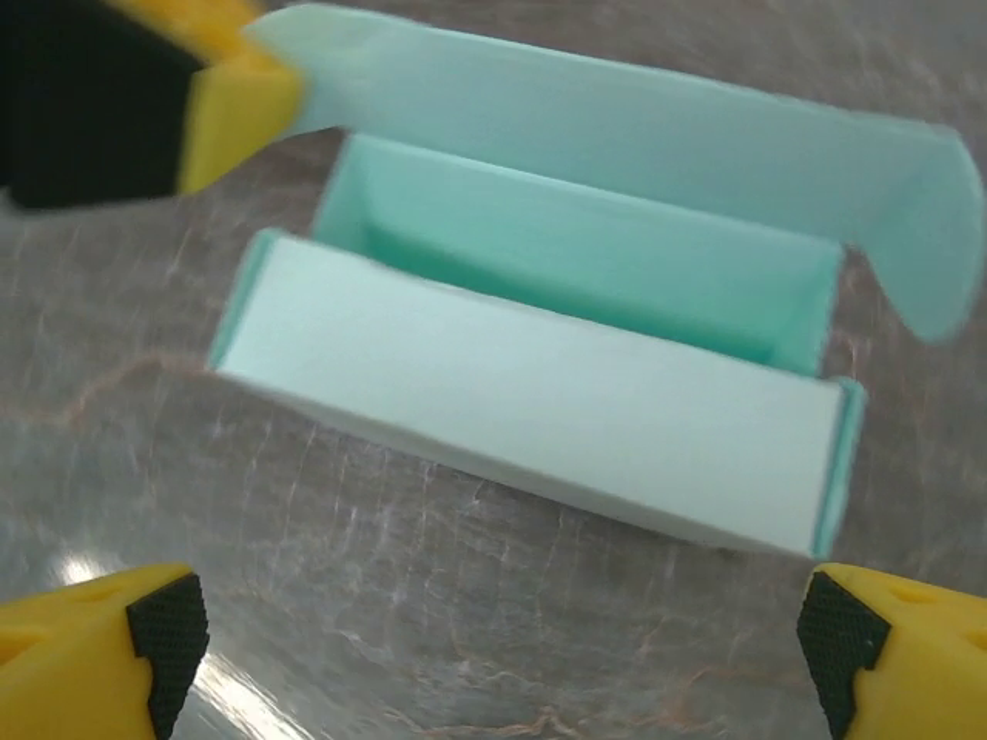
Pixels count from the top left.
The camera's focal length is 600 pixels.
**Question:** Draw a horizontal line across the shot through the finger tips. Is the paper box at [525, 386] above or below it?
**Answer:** above

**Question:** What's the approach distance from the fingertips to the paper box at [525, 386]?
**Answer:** around 5.6 cm

